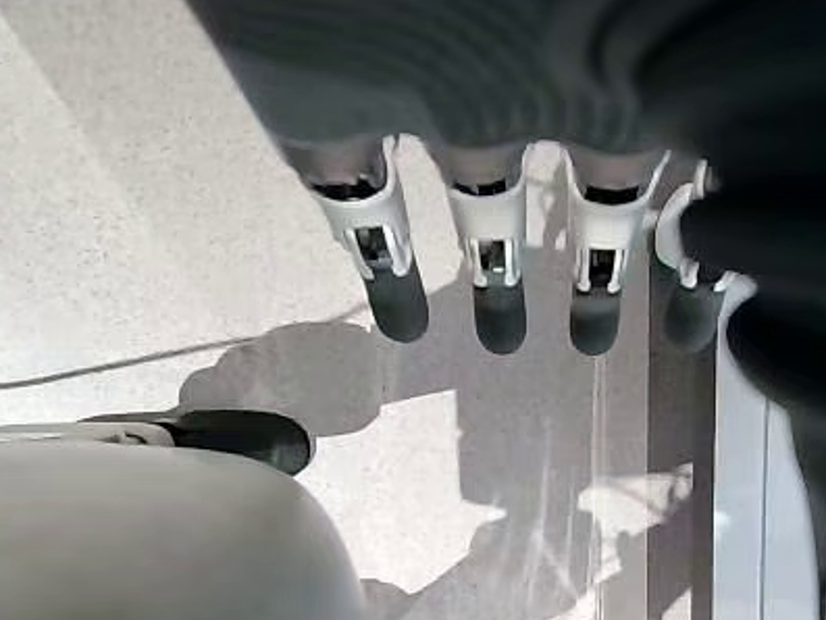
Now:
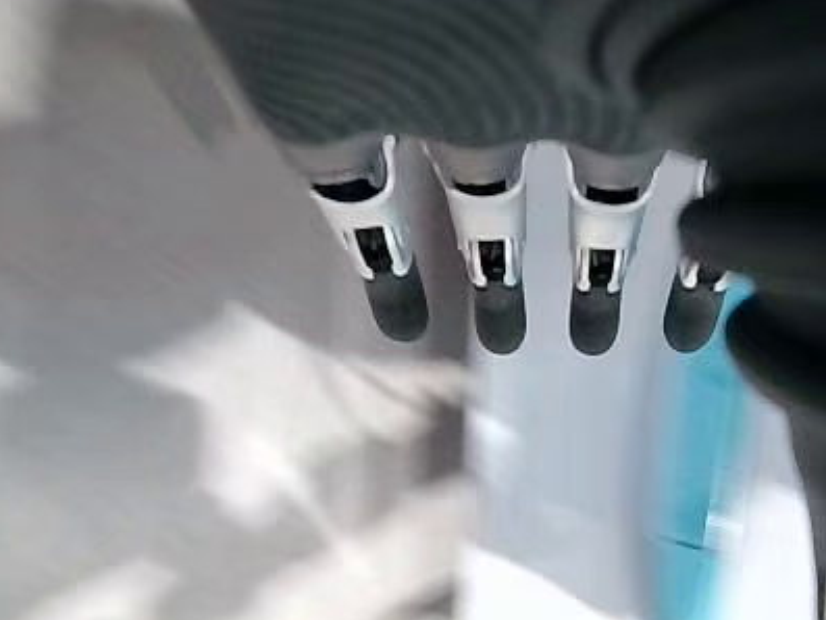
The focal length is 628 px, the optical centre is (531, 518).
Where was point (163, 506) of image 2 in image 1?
[471, 593]
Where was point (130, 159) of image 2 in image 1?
[459, 343]
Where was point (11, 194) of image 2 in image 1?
[388, 378]
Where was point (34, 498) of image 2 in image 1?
[392, 590]
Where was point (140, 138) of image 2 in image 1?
[466, 327]
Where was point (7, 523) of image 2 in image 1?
[375, 609]
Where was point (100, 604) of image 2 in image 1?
out of view
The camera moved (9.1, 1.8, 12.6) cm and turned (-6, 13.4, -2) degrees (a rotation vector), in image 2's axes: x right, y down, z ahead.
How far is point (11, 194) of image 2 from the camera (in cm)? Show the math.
Match in image 1: (388, 378)
Lens distortion: too large to triangulate
Depth by eye ~ 47.4 cm
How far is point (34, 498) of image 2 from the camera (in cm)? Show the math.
Match in image 1: (392, 590)
Lens distortion: too large to triangulate
Depth by eye ~ 51.9 cm
